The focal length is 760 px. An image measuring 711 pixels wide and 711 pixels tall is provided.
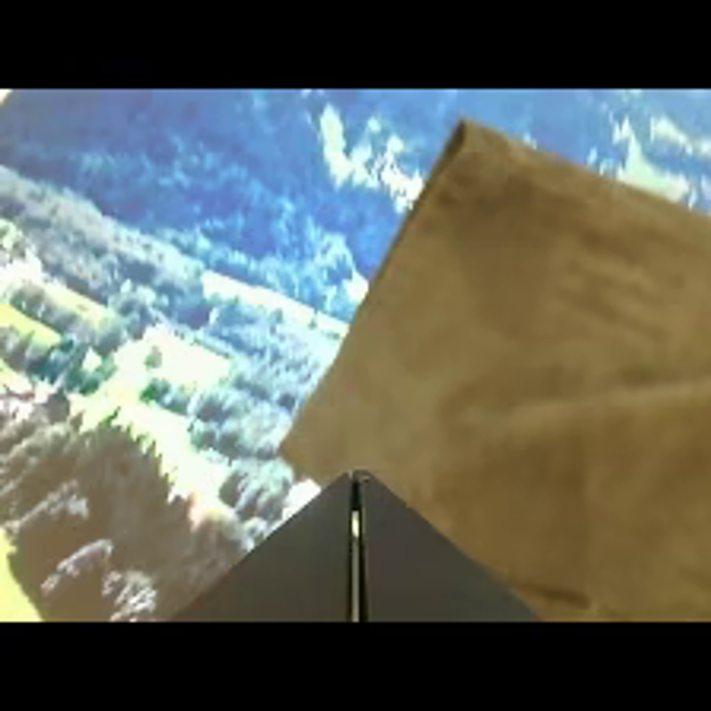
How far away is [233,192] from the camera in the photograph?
466 millimetres

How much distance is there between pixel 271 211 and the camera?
18.21 inches

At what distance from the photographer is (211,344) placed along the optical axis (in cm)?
44.9

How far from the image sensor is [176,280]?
45.8cm

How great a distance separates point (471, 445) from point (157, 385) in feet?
0.600

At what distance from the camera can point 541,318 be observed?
0.435m

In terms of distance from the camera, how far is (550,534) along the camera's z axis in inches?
15.93

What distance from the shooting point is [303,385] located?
1.444 ft

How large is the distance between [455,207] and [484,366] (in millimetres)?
98

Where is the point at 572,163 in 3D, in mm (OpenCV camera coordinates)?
(142, -122, 454)

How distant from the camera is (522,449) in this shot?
416 millimetres

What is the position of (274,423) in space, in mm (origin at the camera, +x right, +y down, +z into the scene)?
(-34, 32, 436)

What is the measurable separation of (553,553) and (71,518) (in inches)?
10.42

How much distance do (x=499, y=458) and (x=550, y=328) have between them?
0.265 ft

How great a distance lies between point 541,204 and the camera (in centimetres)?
45.0

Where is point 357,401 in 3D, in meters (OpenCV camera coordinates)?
(0.013, 0.019, 0.433)

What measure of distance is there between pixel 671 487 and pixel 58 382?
0.347 m

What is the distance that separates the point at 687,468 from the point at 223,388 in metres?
0.259
